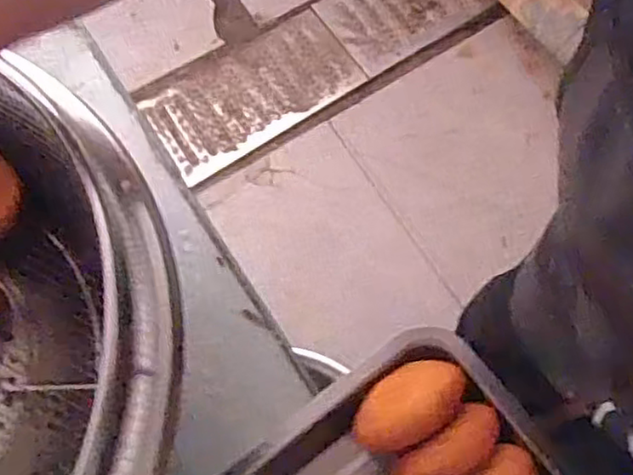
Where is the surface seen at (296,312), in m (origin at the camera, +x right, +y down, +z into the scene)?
(-0.039, 0.147, 1.306)

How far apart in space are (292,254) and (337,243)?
0.10 m

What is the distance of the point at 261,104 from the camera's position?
1450mm

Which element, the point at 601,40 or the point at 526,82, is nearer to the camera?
the point at 601,40

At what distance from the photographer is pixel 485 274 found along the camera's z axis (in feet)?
4.33

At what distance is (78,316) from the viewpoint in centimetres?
48.9

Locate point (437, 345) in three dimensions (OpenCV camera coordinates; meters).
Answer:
(0.088, 0.079, 0.487)

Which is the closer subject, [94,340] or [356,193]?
[94,340]

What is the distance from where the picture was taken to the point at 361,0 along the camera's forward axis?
1513 millimetres

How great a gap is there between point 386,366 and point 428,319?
82.9cm

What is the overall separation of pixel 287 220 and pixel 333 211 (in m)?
0.10

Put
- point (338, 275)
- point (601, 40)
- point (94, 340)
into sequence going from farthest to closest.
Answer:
1. point (338, 275)
2. point (94, 340)
3. point (601, 40)

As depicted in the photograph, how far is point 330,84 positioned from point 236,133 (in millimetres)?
230

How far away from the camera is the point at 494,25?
1.47 meters

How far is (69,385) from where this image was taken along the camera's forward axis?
18.60 inches

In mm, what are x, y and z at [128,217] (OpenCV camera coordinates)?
(-120, -13, 427)

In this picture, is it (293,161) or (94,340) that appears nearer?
(94,340)

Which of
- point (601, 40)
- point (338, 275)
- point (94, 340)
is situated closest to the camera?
point (601, 40)

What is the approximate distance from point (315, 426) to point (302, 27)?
119.5 cm

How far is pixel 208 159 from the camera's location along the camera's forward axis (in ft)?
4.64

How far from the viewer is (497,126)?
4.644 ft

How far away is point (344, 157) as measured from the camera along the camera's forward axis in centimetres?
141.5

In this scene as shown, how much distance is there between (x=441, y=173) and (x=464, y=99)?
183 mm
